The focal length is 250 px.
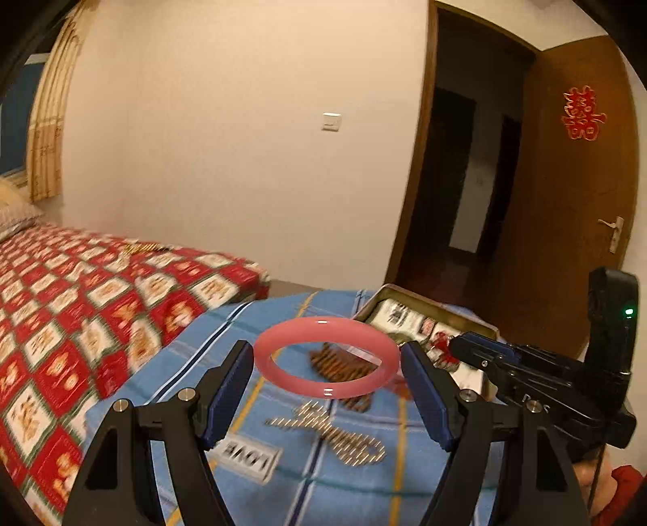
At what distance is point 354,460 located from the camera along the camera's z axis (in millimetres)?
175

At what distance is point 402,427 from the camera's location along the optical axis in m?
0.213

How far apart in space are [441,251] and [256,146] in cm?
253.8

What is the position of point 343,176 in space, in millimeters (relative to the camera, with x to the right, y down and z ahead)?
(89, -519, 1190)

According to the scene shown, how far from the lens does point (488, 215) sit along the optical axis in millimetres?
2581

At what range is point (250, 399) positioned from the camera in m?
0.220

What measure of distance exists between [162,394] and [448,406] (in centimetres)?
23.5

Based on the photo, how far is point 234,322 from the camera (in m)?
0.305

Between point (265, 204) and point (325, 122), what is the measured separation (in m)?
0.540

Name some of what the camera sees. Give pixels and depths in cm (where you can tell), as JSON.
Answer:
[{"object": "open wooden door", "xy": [566, 202]}, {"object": "pink bangle", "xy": [283, 376]}, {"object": "white LOVE label", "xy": [247, 457], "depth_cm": 16.4}, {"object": "blue checked cloth", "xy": [283, 478], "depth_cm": 15.3}, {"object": "red patterned cover", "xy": [81, 308]}, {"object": "gold chain", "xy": [344, 437]}]

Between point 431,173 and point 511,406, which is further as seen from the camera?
point 431,173

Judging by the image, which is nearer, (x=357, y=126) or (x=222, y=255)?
(x=222, y=255)

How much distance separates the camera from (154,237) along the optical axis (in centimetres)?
142.3

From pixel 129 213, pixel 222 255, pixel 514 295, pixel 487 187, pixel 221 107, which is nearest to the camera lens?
pixel 222 255

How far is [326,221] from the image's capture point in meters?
1.302

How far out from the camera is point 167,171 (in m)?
1.215

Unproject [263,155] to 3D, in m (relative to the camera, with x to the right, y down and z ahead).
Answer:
(-0.326, -0.645, 1.168)

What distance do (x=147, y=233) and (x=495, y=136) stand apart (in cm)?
365.6
